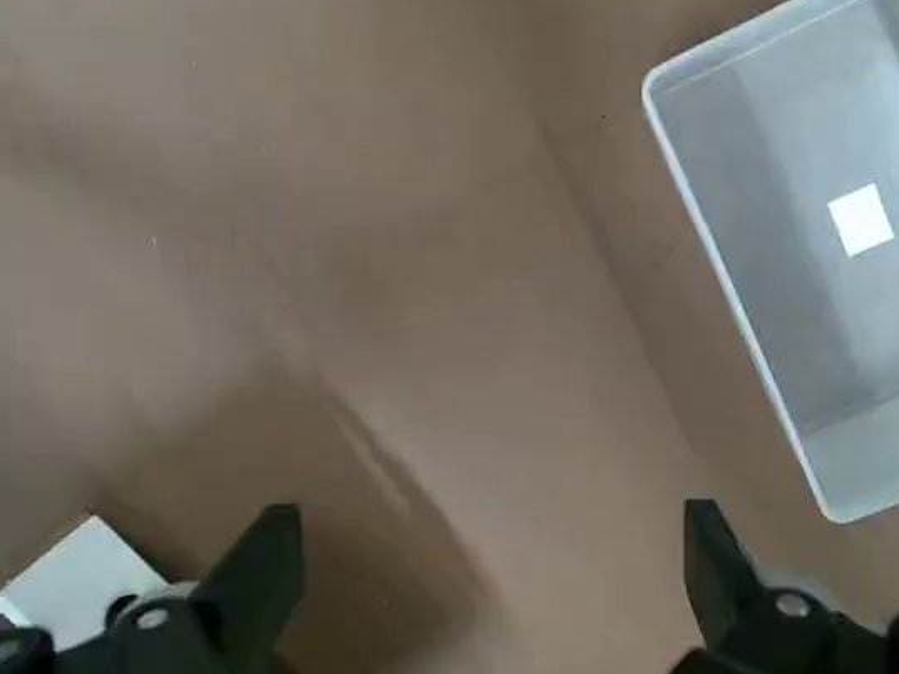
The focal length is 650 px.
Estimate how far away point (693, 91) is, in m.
0.465
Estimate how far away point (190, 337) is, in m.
0.533
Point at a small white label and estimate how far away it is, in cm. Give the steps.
Position in the image: (857, 213)
Endpoints: (849, 192), (872, 246)
Size in the image = sqrt((872 - 849)^2 + (246 - 192)^2) = 59 px
Real size ≈ 4.5 cm
Distance from the camera = focal length * real size / size in the image = 650 * 4.5 / 59 = 49.6 cm
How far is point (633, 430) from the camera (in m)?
0.527
